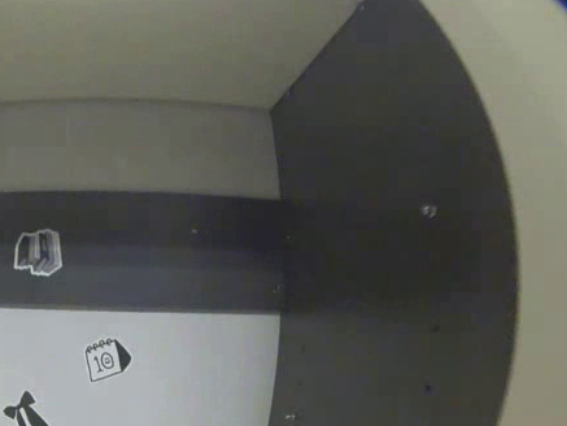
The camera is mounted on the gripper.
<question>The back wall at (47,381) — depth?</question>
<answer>0.282 m</answer>
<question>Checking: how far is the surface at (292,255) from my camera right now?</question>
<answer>0.379 m</answer>
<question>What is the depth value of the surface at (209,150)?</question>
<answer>0.400 m</answer>
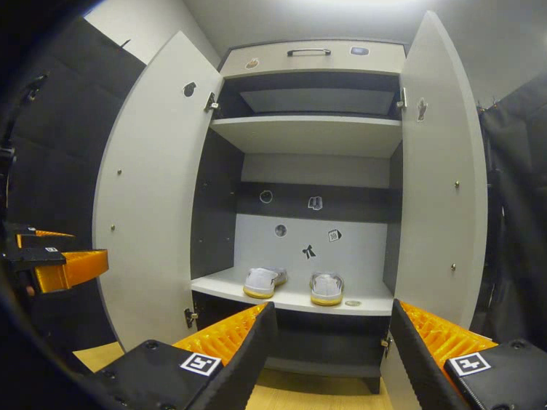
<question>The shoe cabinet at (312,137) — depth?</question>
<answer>0.591 m</answer>
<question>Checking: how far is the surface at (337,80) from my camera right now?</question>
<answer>0.533 m</answer>
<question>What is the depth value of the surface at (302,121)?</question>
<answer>0.512 m</answer>
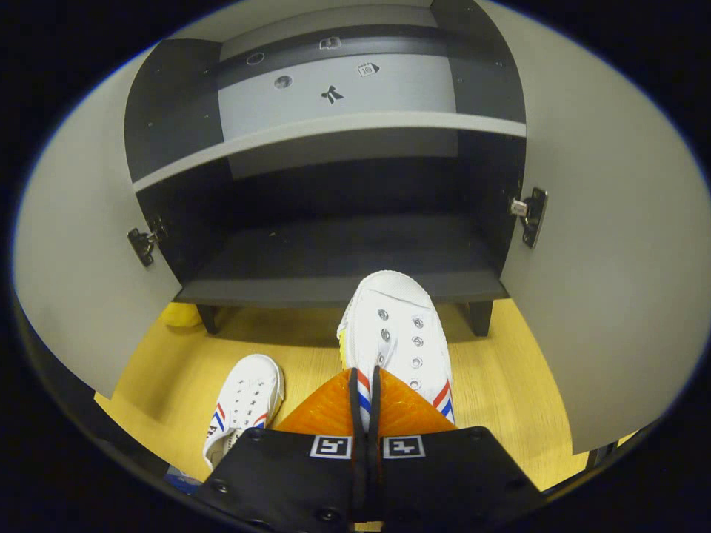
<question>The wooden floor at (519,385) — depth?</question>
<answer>0.219 m</answer>
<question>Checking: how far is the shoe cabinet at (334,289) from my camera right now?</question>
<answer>0.262 m</answer>
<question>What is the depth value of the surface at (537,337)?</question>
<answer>0.158 m</answer>
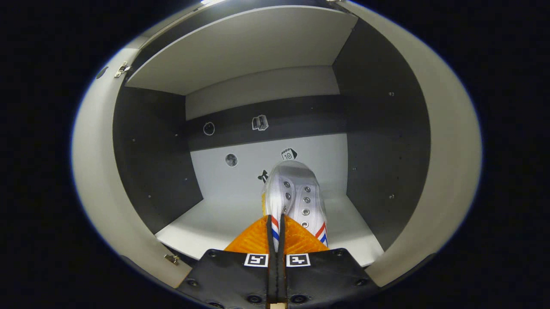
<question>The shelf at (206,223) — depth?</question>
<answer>0.288 m</answer>
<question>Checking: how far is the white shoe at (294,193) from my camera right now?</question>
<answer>0.158 m</answer>
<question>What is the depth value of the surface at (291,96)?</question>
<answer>0.321 m</answer>
